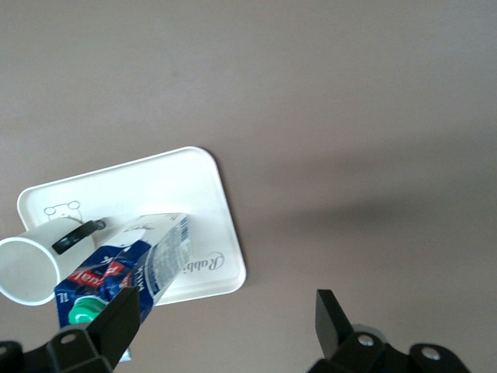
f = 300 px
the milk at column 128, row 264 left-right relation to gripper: left
